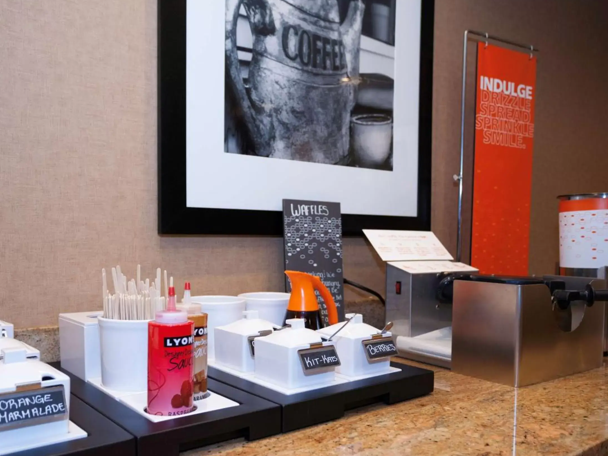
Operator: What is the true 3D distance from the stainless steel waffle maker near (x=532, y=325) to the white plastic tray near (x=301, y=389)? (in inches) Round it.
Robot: Roughly 20 inches in a straight line.
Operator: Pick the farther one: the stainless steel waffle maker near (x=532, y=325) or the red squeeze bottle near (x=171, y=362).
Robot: The stainless steel waffle maker is the farther one.
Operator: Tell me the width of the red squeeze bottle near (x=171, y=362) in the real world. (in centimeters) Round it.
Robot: Maybe 7 centimeters.
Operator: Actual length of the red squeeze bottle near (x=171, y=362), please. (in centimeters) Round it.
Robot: I'd put the red squeeze bottle near (x=171, y=362) at 19 centimeters.
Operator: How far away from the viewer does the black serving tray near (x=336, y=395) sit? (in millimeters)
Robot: The camera is 1180 millimeters from the black serving tray near (x=336, y=395).
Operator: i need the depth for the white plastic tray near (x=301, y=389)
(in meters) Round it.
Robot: Its depth is about 1.19 meters.
